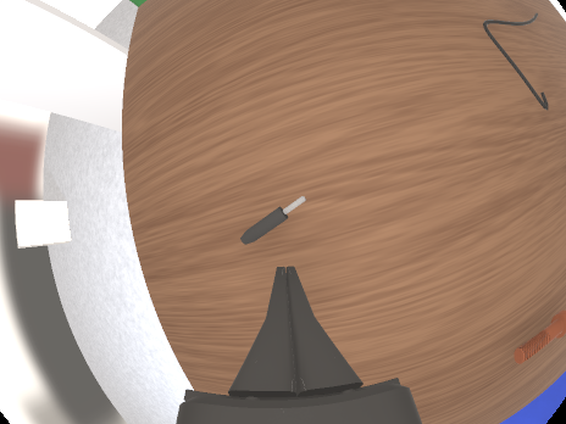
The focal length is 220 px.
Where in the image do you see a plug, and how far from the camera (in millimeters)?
(268,222), 148 millimeters

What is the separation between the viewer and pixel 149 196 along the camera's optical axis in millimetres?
190

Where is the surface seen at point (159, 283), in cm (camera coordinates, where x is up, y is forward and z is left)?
(-7.6, 19.1, 12.8)

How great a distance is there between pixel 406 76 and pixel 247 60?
13.9 centimetres

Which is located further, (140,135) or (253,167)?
(140,135)

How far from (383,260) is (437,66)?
0.168 meters

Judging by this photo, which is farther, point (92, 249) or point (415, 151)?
point (92, 249)

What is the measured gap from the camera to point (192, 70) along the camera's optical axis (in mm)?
175

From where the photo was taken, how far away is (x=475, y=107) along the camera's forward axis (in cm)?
11.3

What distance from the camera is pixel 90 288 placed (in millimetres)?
1614

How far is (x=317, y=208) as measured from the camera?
15.0 centimetres

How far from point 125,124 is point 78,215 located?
8.228 ft

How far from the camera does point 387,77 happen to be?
0.432ft

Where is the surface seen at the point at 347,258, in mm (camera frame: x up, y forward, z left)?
(-33, 145, -45)

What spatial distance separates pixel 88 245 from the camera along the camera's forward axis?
156.9cm

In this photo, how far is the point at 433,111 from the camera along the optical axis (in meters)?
0.124

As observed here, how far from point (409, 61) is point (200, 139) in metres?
0.193

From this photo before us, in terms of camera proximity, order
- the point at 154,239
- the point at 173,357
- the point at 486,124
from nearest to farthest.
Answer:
1. the point at 486,124
2. the point at 154,239
3. the point at 173,357
